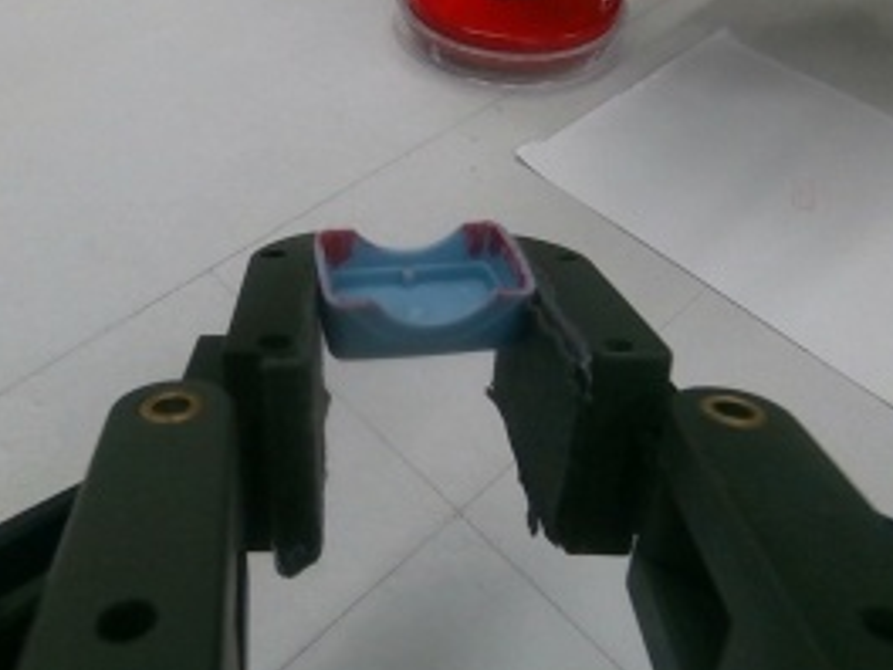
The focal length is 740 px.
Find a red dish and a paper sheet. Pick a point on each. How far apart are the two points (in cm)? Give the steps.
Red dish: at (512, 5), depth ≈ 25.1 cm
Paper sheet: at (813, 231), depth ≈ 20.8 cm
Difference in the image plane ≈ 11.5 cm
Depth difference = 25.1 − 20.8 = 4.3 cm
Straight-line distance = √(difference in the image plane² + depth difference²) = √(11.5² + 4.3²) = 12.3 cm
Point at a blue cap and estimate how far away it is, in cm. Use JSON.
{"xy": [424, 296], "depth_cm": 10.6}
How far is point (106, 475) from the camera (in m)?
0.07
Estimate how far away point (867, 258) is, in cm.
20.2
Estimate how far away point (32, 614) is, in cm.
6.8
